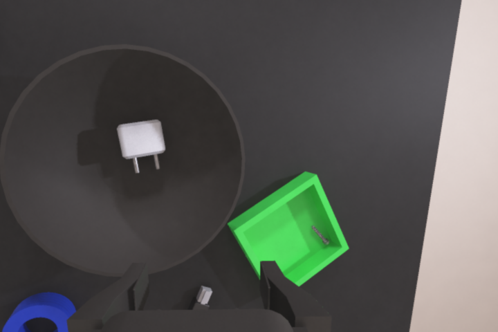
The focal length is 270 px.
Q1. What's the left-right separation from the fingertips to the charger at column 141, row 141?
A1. left: 5.6 cm

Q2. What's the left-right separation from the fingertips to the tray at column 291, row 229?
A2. right: 9.8 cm

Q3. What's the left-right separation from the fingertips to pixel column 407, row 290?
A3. right: 28.9 cm

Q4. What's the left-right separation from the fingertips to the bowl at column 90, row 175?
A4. left: 10.6 cm

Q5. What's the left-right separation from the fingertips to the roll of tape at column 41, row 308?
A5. left: 14.6 cm

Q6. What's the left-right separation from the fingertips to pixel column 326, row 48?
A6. right: 13.1 cm

